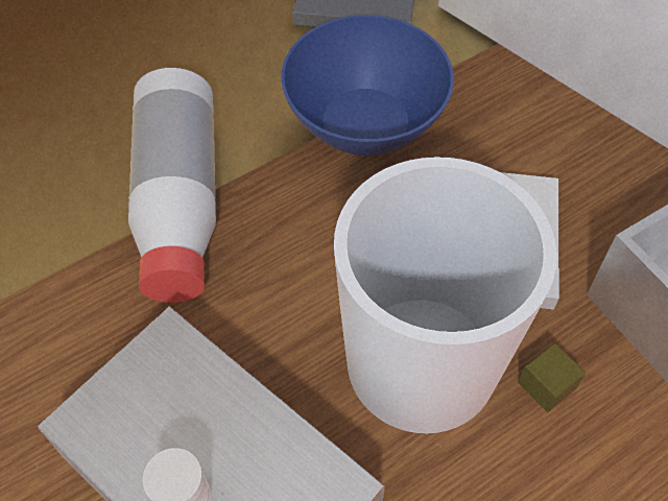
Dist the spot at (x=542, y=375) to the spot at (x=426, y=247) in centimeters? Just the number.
7.6

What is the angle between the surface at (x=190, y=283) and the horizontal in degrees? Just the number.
90

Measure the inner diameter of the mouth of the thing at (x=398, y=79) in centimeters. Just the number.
8.7

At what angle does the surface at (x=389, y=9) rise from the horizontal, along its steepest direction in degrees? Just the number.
0

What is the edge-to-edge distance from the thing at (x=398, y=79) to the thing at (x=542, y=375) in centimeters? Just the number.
12.4

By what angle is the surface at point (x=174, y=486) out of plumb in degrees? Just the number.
90

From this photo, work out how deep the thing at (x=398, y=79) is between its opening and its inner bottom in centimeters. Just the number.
3.6

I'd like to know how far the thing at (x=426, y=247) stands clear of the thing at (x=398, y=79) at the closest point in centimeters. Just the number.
6.6

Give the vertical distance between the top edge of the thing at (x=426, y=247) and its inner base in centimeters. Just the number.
9.7

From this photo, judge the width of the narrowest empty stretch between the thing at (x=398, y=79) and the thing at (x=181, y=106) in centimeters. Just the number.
4.0

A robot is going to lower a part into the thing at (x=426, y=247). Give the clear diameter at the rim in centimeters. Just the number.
7.2

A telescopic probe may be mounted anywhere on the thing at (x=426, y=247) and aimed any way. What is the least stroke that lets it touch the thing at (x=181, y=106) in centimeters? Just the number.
7.0

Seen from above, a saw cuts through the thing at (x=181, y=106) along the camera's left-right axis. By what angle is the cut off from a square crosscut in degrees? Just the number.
5

